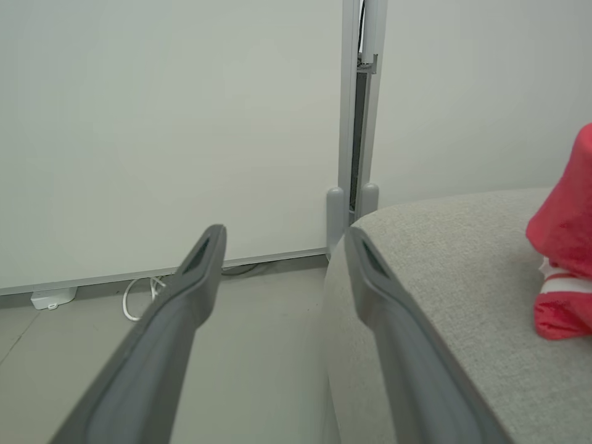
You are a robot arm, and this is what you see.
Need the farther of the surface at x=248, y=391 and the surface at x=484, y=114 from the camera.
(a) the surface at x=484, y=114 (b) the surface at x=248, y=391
a

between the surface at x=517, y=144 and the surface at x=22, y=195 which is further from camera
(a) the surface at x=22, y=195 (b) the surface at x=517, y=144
b

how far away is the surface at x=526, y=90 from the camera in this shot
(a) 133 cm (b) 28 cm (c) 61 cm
c

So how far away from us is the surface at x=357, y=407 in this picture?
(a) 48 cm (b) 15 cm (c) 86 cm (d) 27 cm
d

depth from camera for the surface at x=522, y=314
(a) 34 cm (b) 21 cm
b

